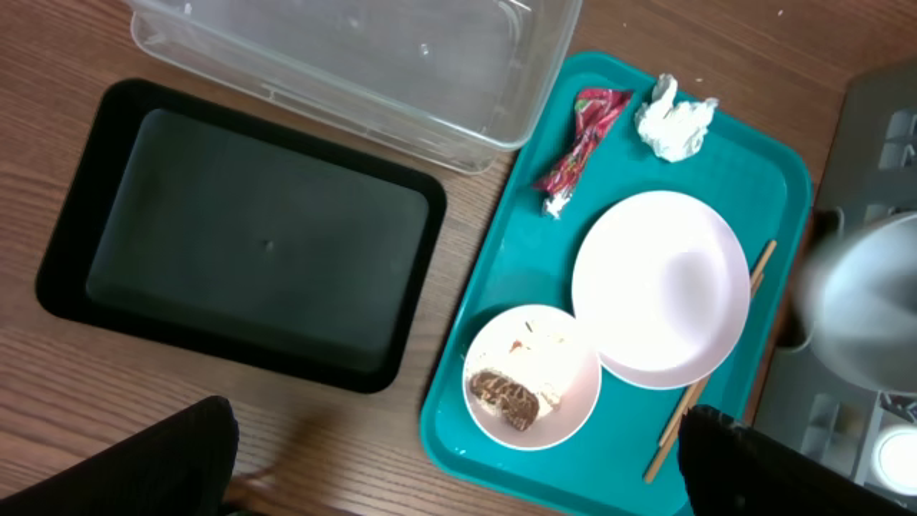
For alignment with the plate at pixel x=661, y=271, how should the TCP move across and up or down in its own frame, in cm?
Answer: right by 19.7 centimeters and down by 13.9 centimeters
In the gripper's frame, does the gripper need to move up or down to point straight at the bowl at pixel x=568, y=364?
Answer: down
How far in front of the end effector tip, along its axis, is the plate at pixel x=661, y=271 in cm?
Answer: 33.3 centimeters
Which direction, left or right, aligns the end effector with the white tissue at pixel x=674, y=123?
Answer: right
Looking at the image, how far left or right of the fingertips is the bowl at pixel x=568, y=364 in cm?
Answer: right by 9.7 centimeters
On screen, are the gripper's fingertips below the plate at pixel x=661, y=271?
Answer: yes
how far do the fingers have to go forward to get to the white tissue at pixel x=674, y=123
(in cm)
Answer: 37.0 centimeters
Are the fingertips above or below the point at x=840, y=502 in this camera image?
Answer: above
